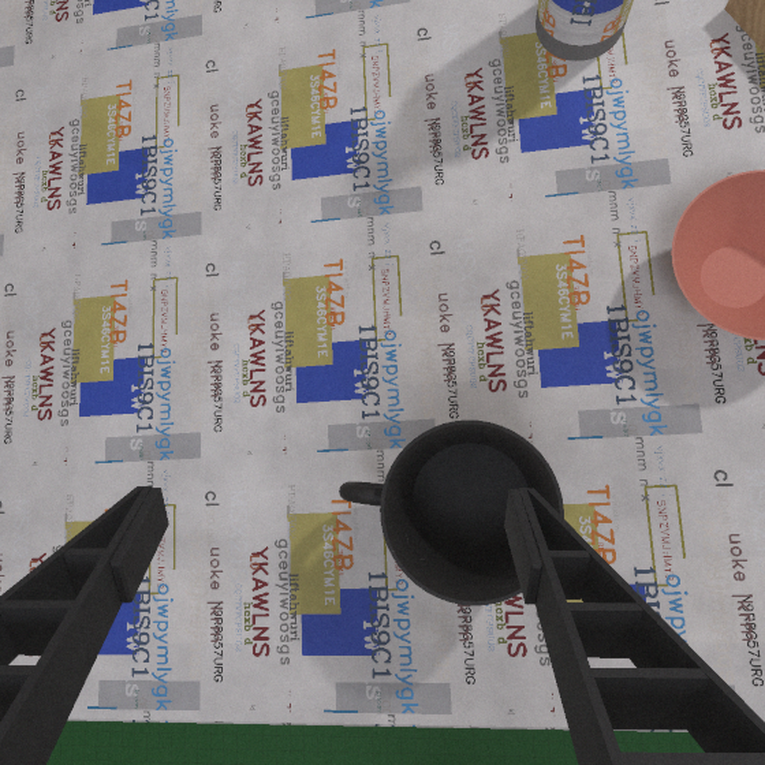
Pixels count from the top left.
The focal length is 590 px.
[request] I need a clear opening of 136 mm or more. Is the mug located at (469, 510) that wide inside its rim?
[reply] Nope.
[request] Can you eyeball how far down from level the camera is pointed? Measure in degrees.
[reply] 78
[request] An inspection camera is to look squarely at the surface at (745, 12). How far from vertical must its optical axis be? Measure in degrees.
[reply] 90
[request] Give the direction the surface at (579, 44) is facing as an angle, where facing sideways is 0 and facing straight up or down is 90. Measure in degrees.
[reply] 1
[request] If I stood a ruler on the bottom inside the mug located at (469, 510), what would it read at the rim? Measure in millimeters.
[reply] 74
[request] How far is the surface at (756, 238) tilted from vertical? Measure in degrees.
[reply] 38
